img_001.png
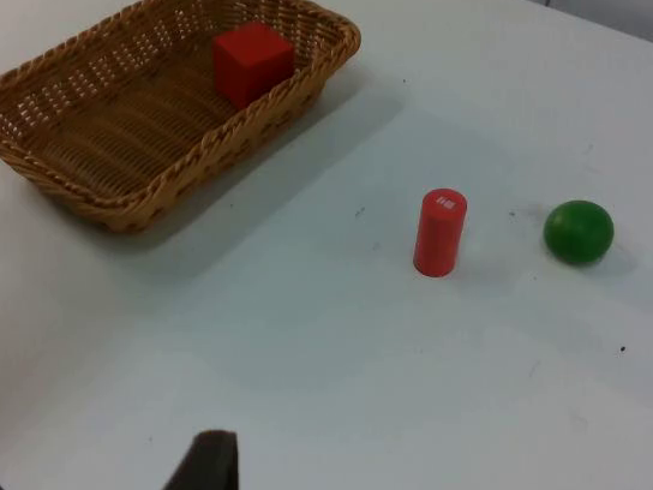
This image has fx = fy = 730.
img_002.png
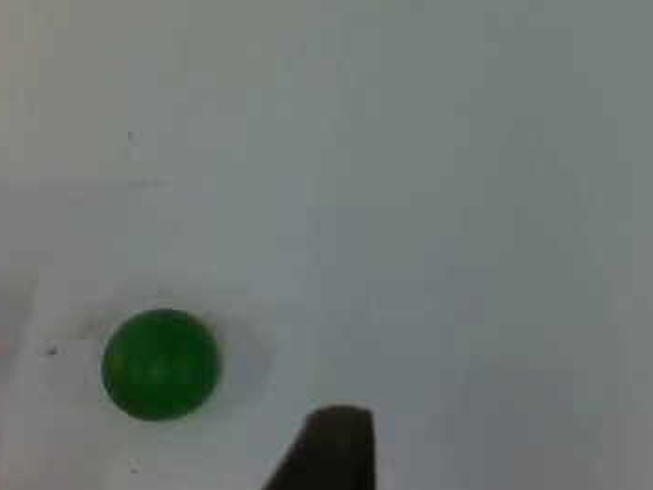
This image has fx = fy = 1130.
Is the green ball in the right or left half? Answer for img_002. left
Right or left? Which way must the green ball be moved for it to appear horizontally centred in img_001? left
